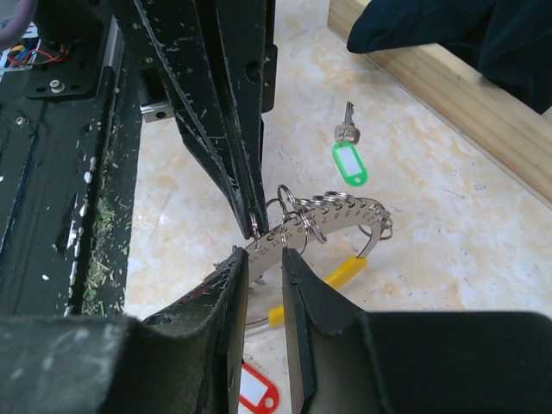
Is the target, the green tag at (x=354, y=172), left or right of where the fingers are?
Right.
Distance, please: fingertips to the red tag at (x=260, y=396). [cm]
13.6 cm away.
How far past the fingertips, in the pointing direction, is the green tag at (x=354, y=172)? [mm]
About 144 mm along the axis.
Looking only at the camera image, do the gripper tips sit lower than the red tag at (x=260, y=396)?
No.
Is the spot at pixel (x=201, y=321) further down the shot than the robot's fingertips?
Yes.
